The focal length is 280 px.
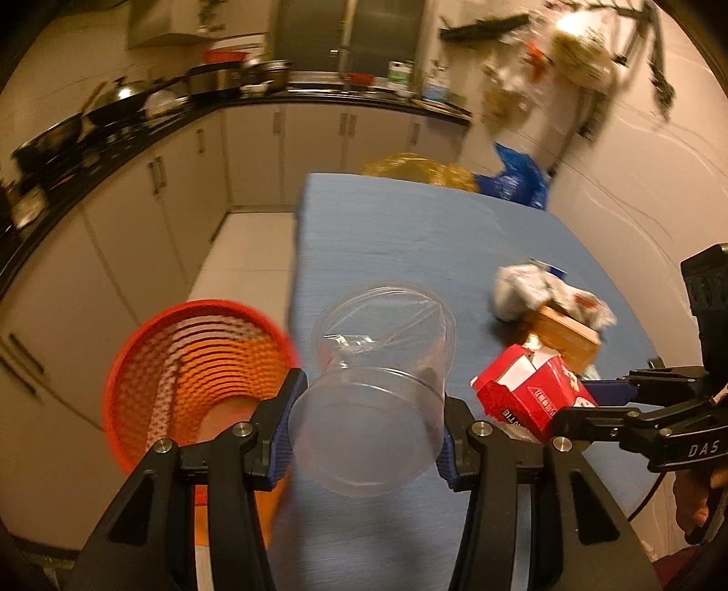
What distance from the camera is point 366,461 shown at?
7.4 cm

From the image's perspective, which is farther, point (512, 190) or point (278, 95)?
point (278, 95)

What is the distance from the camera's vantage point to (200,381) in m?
0.31

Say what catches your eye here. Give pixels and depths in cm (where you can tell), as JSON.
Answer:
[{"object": "clear plastic cup", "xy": [377, 372]}, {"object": "red mesh basket", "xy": [191, 368]}, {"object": "carton", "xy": [528, 395], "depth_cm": 12.8}]

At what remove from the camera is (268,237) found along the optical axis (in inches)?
61.10

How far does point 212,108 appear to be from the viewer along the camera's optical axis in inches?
39.62

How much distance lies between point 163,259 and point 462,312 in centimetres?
108.2

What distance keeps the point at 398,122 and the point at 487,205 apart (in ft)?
3.65

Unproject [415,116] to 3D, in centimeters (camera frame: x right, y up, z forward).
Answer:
(30.3, 105.8, 131.6)

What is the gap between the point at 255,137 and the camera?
1.32 meters

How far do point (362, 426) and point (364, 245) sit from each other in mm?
330

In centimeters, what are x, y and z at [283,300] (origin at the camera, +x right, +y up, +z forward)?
(-36.3, 0.7, 125.5)

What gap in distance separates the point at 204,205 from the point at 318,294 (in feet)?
4.33

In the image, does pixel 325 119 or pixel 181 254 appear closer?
pixel 181 254

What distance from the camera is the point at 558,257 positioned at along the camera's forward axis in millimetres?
480

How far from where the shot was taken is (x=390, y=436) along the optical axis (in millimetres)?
72

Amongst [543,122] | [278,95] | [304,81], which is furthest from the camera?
[304,81]

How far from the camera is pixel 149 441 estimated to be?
0.670 feet
